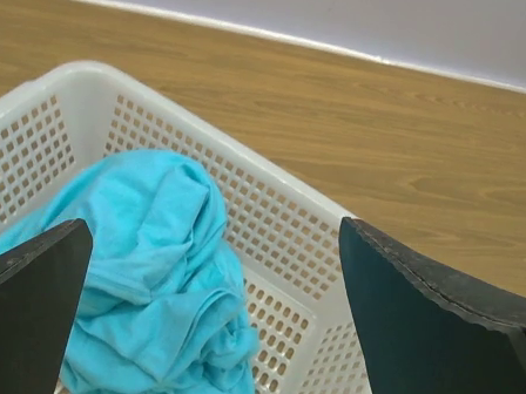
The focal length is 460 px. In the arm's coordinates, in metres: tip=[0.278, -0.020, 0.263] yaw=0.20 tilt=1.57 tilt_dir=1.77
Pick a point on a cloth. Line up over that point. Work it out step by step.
Cloth: at (162, 334)
Where the gripper would land: (152, 387)
Error right in the image ≈ 0.002 m
Error up in the image ≈ 0.028 m
Image right, in the arm's axes = (cos(yaw), sin(yaw)) = (cos(0.20), sin(0.20)) = (0.980, 0.199)
Image up, in the arm's axes = (-sin(yaw), cos(yaw)) = (-0.199, 0.980)
Move = error right * image right + error up * image up = 0.002 * (0.980, 0.199) + 0.028 * (-0.199, 0.980) = (-0.004, 0.028) m
Target = tip + move = (0.278, -0.020) + (-0.004, 0.028) = (0.274, 0.008) m
Distance to move = sqrt((-0.004)^2 + 0.028^2) = 0.028 m
Lined up before moving (within 0.02 m)? 0.028 >= 0.02, so no
